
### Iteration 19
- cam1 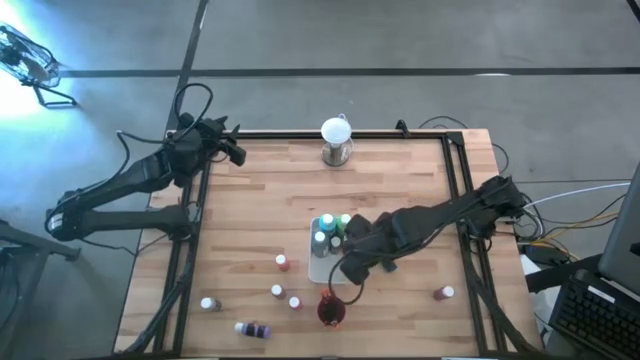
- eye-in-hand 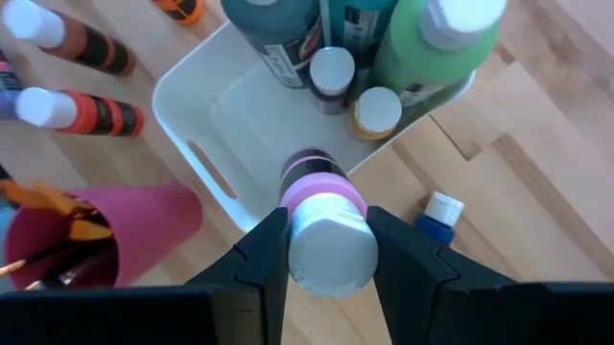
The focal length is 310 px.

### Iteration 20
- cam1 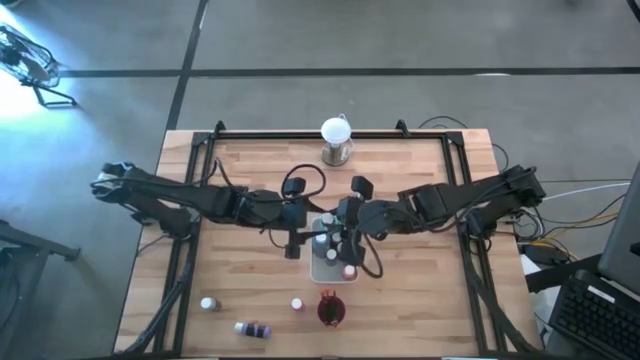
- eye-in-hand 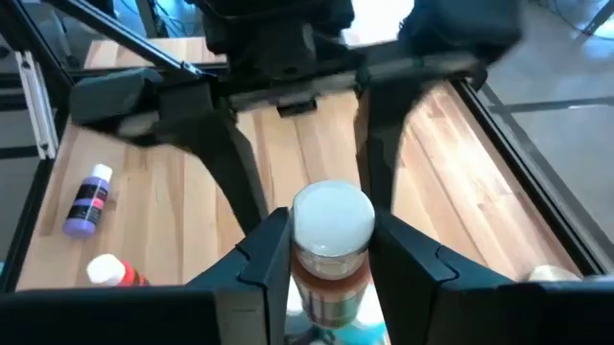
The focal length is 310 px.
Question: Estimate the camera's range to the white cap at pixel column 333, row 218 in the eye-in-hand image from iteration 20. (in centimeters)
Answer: 9.4 centimetres

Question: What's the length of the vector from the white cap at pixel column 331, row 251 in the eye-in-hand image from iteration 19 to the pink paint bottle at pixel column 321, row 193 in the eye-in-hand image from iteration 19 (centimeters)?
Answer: 2.1 centimetres

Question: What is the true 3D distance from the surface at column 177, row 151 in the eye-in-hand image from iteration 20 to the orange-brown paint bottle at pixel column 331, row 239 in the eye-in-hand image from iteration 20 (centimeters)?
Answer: 45.8 centimetres

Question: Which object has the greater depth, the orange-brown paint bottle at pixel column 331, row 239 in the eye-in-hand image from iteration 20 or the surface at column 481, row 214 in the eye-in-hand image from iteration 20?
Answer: the surface at column 481, row 214 in the eye-in-hand image from iteration 20

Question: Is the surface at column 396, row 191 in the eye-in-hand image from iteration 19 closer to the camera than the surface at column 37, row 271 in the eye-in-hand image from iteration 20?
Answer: yep

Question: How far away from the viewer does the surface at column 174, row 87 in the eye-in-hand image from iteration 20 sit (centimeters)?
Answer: 13.0 centimetres

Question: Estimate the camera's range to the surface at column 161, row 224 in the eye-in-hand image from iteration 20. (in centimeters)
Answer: 42.2 centimetres

